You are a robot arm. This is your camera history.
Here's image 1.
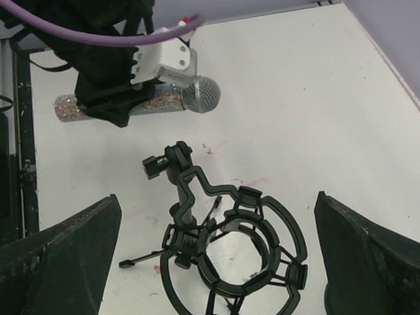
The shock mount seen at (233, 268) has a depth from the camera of 52 cm.
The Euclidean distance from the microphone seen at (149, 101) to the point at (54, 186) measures 24 cm.
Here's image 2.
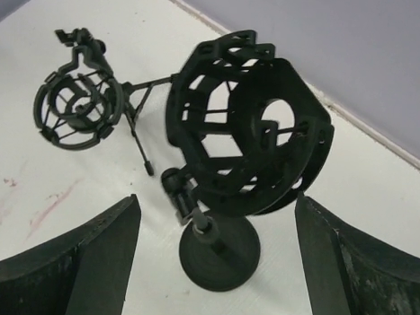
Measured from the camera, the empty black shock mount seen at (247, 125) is 24 cm away.
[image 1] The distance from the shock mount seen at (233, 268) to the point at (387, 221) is 26 cm.
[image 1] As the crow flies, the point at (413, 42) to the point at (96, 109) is 60 cm.
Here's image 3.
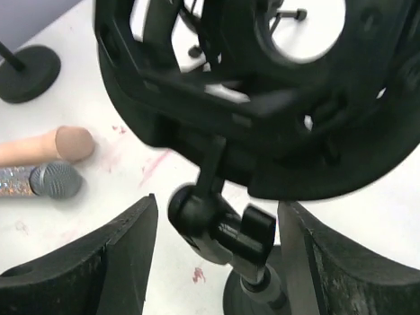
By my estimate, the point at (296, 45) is 49 cm from the camera.
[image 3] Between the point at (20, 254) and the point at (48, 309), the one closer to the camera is the point at (48, 309).
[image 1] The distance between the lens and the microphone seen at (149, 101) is 46 cm.
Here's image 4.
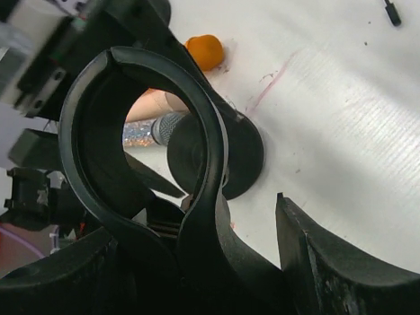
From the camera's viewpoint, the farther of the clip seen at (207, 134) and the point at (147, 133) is the point at (147, 133).
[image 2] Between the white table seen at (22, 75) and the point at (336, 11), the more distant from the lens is the white table seen at (22, 75).
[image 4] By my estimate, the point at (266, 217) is 39 cm from the camera.
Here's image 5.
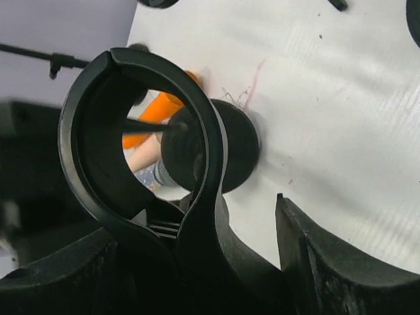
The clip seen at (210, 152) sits 9 cm from the camera.
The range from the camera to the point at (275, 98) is 39 cm.
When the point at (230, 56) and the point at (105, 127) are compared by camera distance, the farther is the point at (230, 56).
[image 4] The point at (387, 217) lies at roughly 31 cm from the camera.
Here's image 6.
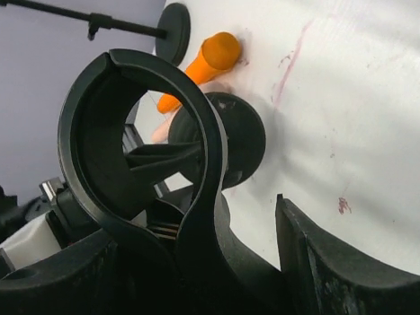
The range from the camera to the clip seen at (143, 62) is 10 cm.
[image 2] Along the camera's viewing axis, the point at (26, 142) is 59 cm out.
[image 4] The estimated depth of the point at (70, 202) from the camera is 61 cm.
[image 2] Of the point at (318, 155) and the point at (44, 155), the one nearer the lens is the point at (318, 155).
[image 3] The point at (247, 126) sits 10 cm from the camera.
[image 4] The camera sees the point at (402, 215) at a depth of 30 cm.
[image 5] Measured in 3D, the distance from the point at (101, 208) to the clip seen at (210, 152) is 3 cm.
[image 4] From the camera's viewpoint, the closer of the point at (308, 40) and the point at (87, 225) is the point at (308, 40).
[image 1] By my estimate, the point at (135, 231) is 54 cm from the camera.
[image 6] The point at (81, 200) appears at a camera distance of 9 cm.
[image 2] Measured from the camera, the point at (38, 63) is 66 cm away.
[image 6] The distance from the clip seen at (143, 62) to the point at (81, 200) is 4 cm.
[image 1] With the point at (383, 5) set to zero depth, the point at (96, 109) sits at -27 cm.
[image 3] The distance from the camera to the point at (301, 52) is 48 cm.
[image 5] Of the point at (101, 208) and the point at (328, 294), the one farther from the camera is the point at (101, 208).
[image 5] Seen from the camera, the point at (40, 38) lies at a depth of 68 cm.
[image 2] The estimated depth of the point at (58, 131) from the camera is 40 cm.
